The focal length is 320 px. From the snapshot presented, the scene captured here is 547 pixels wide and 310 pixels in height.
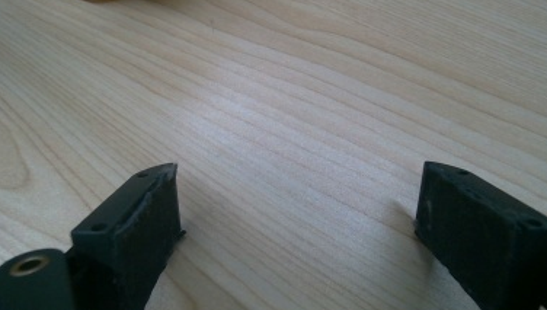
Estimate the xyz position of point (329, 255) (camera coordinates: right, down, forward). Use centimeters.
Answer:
(1.8, 3.2, 10.2)

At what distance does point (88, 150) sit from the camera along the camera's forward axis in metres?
0.12

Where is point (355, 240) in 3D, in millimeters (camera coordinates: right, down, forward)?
(27, 28, 104)

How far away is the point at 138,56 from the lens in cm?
14.4

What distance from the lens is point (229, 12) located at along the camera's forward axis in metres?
0.16

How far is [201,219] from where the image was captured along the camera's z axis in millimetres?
107

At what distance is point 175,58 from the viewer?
0.14 meters

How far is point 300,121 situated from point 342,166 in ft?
0.08

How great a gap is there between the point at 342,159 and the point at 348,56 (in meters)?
0.06

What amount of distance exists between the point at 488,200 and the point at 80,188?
12.3cm

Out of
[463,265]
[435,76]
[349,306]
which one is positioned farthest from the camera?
[435,76]

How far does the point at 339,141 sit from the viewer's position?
12.3 cm

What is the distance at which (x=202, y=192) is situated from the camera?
0.11 meters

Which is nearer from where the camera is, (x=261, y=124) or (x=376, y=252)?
(x=376, y=252)

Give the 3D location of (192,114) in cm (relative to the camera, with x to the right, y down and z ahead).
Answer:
(-3.3, -1.7, 12.9)

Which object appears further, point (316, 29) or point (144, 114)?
point (316, 29)

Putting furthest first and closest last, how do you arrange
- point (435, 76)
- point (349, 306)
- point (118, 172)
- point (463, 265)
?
point (435, 76) → point (118, 172) → point (349, 306) → point (463, 265)

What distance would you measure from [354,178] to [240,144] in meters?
0.04

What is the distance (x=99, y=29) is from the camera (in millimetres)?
153

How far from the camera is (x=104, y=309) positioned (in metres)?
0.06

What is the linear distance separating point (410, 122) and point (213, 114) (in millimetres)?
80

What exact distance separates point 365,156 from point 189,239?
0.230 ft
